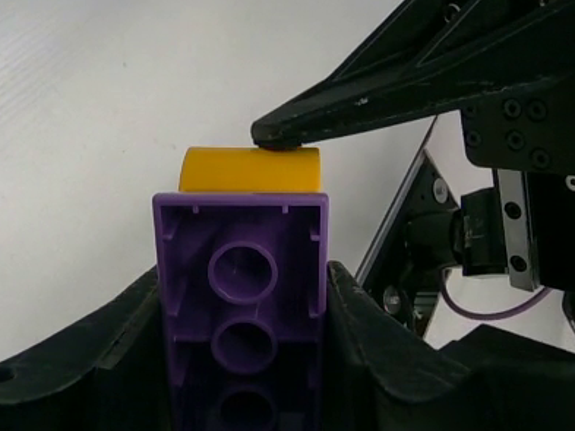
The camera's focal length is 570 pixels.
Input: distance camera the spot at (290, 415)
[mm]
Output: approximately 122 millimetres
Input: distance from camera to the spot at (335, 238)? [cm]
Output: approximately 55 centimetres
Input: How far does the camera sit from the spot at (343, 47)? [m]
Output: approximately 0.59 metres
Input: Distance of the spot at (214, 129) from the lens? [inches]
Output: approximately 18 inches
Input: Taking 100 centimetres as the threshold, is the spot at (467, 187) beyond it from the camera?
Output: no
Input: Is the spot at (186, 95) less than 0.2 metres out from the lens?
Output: no
